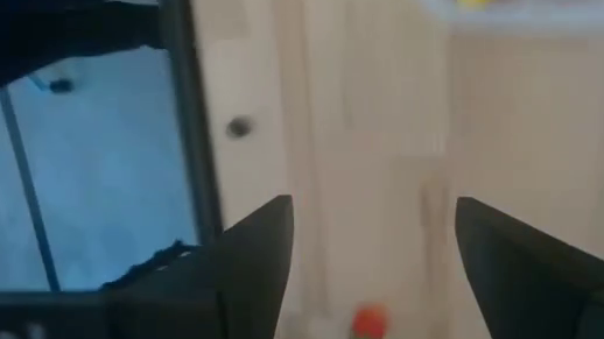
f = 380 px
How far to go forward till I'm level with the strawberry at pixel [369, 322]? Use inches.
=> 4.7 inches along the approach axis.
